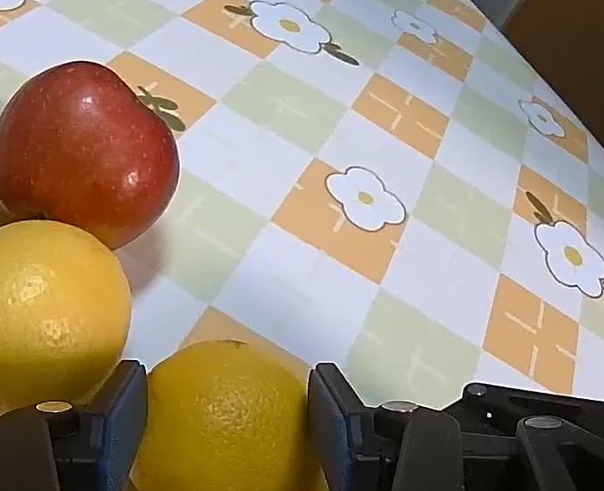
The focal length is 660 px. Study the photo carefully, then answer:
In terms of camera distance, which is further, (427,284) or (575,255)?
(575,255)

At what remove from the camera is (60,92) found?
0.199 m

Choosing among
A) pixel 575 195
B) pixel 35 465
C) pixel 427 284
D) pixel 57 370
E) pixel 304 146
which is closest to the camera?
pixel 35 465

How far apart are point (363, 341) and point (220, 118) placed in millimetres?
128

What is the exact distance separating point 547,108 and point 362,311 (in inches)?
11.85

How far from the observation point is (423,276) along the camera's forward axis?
0.303m

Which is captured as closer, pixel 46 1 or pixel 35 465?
pixel 35 465

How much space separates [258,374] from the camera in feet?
0.512

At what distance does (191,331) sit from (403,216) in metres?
0.135

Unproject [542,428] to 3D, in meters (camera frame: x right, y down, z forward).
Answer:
(0.039, 0.029, 0.098)

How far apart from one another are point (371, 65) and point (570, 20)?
520mm

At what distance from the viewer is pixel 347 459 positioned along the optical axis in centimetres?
10.9

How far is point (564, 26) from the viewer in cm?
79.3

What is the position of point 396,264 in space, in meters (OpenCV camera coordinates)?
(0.043, 0.008, 0.300)

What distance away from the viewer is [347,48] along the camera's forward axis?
41.1 centimetres

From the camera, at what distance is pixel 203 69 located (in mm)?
336

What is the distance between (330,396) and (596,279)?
0.288 metres

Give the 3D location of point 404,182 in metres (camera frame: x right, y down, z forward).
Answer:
(0.054, -0.032, 0.342)

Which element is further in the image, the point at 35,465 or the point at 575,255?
the point at 575,255

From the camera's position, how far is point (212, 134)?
1.003 ft

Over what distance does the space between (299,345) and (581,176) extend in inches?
11.30

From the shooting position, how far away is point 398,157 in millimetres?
355

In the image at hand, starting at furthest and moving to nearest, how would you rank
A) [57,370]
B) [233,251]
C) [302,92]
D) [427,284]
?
[302,92] > [427,284] > [233,251] > [57,370]
